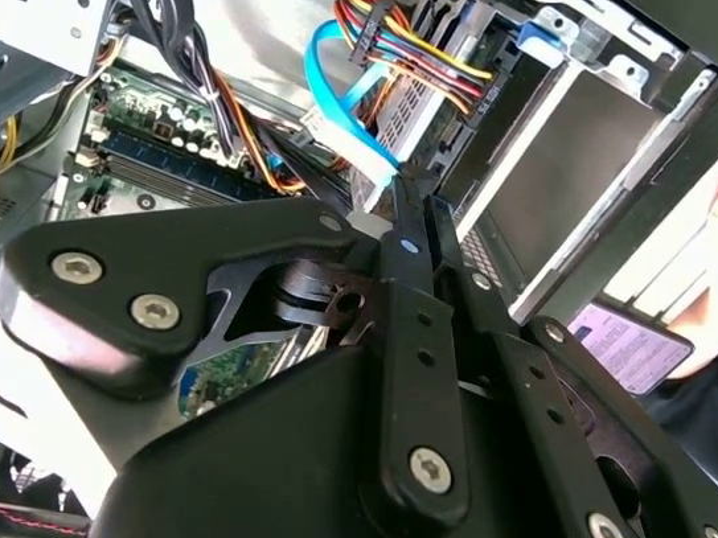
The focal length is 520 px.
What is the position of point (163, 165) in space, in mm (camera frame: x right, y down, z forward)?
(-119, -63, 318)

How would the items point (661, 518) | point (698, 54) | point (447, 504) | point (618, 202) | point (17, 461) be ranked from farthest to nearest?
point (17, 461) > point (618, 202) > point (698, 54) > point (661, 518) > point (447, 504)

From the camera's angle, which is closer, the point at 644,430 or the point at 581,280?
the point at 644,430

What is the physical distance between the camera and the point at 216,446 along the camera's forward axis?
64 mm

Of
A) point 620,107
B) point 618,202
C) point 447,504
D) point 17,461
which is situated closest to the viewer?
point 447,504

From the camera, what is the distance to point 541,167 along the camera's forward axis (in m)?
0.297

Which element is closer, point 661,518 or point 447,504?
point 447,504

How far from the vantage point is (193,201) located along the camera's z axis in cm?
35.3

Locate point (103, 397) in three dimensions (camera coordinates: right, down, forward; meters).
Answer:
(-0.034, 0.017, 0.071)

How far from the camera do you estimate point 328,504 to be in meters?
0.064

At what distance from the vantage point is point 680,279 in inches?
18.07

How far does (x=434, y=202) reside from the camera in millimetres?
151

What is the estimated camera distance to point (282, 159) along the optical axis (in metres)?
0.300

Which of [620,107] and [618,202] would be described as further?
[620,107]

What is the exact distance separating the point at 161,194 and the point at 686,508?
0.337m

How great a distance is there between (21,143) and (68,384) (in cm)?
32.5

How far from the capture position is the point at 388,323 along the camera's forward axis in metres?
0.089

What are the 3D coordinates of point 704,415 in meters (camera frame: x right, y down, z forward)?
(0.371, 0.158, 0.552)

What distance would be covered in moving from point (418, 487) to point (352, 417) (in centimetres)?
1.7

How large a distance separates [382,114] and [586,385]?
0.195m

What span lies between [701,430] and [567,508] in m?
0.616

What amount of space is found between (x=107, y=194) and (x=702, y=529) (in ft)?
1.199

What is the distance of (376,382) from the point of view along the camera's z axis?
80mm
